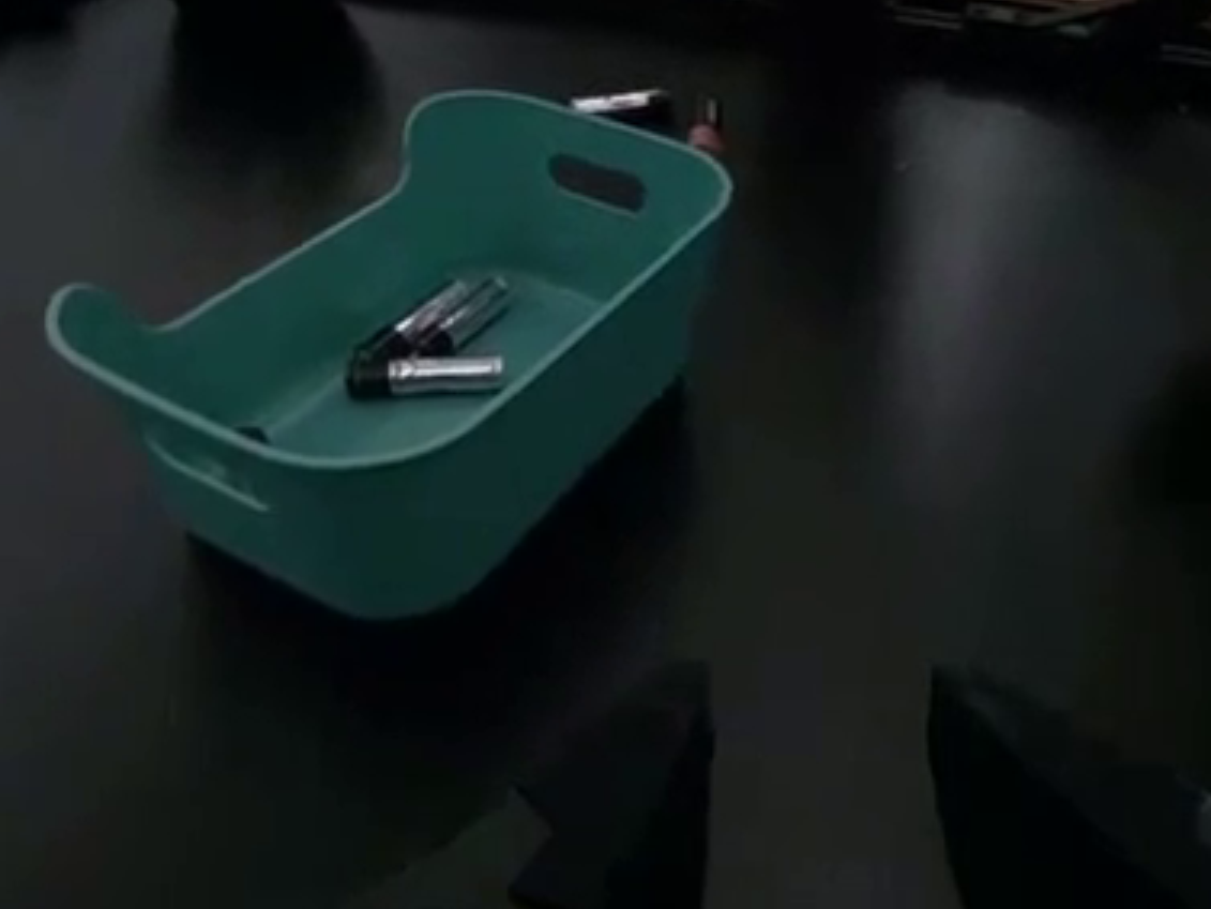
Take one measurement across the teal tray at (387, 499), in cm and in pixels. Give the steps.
Physical size ≈ 15.2 cm
Edges: (162, 494), (727, 202)
Size in pixels = sqrt((727 - 162)^2 + (494 - 202)^2) = 636 px
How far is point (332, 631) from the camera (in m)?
0.235
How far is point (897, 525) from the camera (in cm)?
27.1
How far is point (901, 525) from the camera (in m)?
0.271
